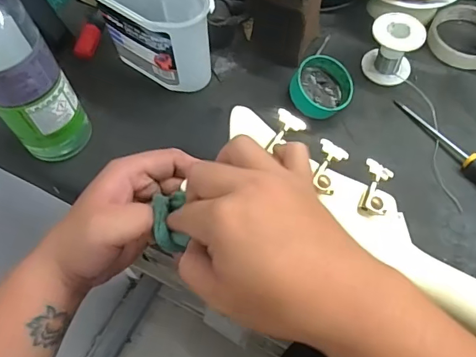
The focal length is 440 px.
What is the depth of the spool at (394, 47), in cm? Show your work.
Opposite edges: (405, 13), (381, 85)
Actual size: about 8.3 cm
Size in the image = sqrt((405 - 381)^2 + (85 - 13)^2) = 76 px
Depth = focal length * actual size / size in the image = 440 * 8.3 / 76 = 48.1 cm
